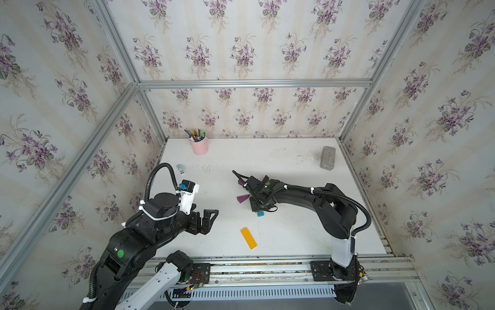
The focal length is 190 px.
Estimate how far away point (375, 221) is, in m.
0.908
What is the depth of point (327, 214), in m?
0.485
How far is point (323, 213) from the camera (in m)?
0.492
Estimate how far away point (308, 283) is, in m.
0.729
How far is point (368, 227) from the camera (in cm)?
47.7
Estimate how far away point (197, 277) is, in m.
0.713
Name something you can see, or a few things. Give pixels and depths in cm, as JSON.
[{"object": "yellow rectangular block", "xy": [251, 243], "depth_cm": 82.0}, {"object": "grey board eraser", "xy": [328, 155], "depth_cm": 110.4}, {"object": "aluminium base rail", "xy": [280, 279], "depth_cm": 73.4}, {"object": "pink pen holder cup", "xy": [199, 150], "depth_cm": 112.9}]
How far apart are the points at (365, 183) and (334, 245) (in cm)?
62.0
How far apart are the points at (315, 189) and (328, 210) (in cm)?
6.8
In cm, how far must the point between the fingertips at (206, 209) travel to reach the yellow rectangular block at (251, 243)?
31.5
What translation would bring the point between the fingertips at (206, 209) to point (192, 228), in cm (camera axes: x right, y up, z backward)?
-1.6, -2.3, 10.0
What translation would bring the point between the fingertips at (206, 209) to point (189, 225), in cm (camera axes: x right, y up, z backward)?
-2.4, -1.4, 10.1
